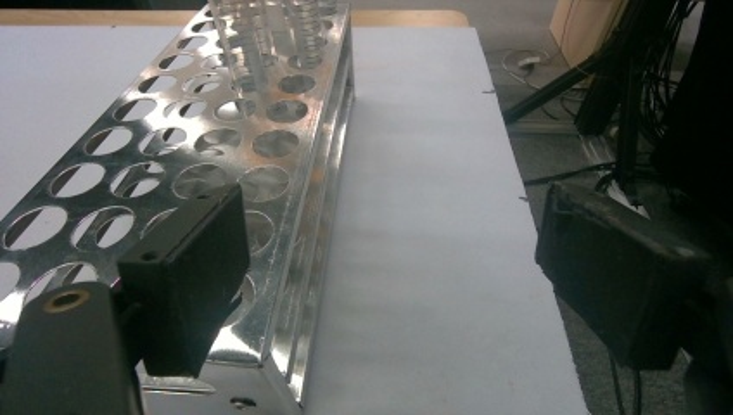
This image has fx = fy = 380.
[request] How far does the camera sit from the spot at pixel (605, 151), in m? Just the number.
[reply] 1.326
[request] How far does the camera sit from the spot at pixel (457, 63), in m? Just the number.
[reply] 0.346
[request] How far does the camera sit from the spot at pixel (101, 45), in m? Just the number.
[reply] 0.387
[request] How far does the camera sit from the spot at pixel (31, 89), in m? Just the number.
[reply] 0.332
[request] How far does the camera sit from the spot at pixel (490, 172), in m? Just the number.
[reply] 0.249
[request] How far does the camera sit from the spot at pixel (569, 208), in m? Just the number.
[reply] 0.086
